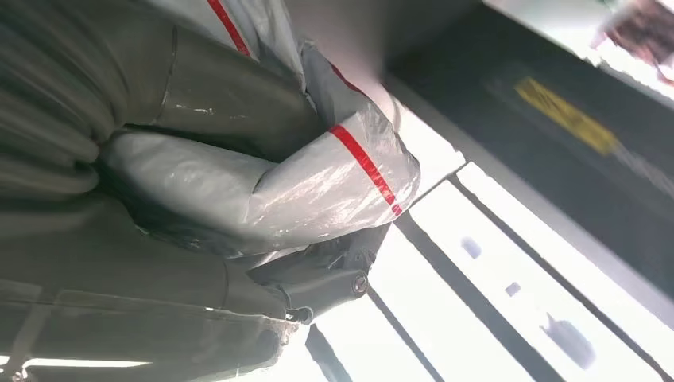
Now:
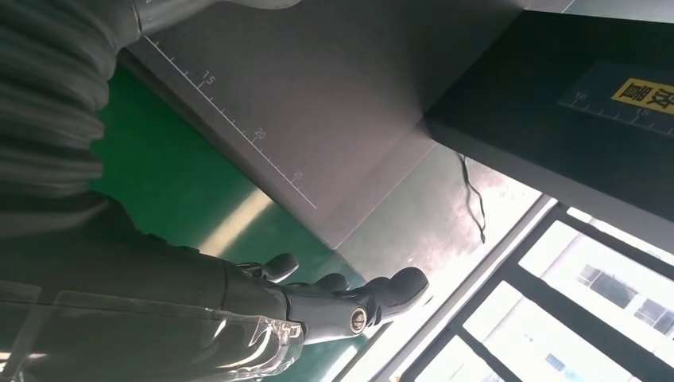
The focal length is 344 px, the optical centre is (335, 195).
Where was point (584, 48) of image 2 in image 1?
[511, 46]
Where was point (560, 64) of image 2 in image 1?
[492, 54]
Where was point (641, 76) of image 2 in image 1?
[537, 79]
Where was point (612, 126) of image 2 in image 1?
[510, 111]
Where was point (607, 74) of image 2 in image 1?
[519, 71]
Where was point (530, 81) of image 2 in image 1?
[468, 60]
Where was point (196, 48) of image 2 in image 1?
out of view
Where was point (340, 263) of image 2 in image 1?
hidden
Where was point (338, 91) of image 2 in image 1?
[324, 24]
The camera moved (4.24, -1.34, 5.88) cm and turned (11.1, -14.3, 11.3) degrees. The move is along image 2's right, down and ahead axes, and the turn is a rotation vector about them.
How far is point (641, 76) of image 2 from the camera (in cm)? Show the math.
Same point in image 1: (537, 79)
Lens distortion: small
Corrected for the turn = (537, 79) rotated by (-11.1, 14.3, -11.3) degrees = (630, 84)
Shift in x = 630 - 641 = -11 px
Pixels from centre = 630 - 335 = 295 px
Depth = (focal length * move right - pixels from centre * move ahead) / shift = (344 * 4.24 - 295 * 5.88) / (-11) = (1458.56 - 1734.6) / (-11) = -276.04 / (-11) = 25.1 cm
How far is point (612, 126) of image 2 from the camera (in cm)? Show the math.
Same point in image 1: (510, 111)
Lens distortion: small
Corrected for the turn = (510, 111) rotated by (-11.1, 14.3, -11.3) degrees = (608, 125)
Shift in x = 608 - 612 = -4 px, too small to triangulate
Depth by eye: about 24.2 cm
